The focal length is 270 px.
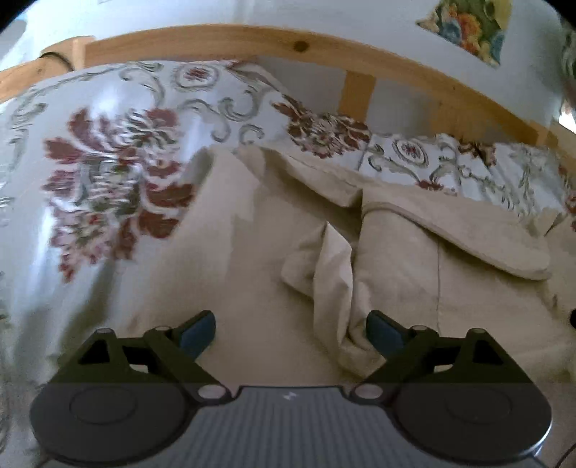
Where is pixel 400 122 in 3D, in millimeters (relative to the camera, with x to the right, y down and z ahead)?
(197, -227, 411)

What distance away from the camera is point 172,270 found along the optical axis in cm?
16.4

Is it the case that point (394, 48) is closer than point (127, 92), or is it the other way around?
point (127, 92)

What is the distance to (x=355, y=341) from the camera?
14.1cm

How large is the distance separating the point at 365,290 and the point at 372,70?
384 millimetres

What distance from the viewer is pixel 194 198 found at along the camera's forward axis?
224mm

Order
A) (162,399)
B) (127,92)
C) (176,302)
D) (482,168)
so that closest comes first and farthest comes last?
(162,399) → (176,302) → (127,92) → (482,168)

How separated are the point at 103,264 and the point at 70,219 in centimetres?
4.7

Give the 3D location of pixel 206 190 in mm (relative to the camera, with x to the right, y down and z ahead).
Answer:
(-70, -49, 211)

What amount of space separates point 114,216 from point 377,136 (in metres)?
0.38

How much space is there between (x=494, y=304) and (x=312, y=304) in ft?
0.47

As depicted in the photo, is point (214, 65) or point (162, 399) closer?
point (162, 399)

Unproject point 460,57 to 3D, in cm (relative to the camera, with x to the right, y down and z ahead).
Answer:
(35.0, -39.5, 35.6)

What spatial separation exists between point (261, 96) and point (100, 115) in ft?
0.73

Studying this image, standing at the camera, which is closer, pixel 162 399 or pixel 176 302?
pixel 162 399

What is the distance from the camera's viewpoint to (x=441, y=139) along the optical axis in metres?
0.40

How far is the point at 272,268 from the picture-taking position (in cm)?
19.8

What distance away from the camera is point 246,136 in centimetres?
29.5

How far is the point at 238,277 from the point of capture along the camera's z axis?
0.600 ft

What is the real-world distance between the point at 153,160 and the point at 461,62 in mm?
589

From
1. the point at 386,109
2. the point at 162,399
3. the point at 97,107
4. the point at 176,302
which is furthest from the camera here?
the point at 386,109

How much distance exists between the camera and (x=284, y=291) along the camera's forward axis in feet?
0.62

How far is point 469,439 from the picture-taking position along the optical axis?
0.03 m
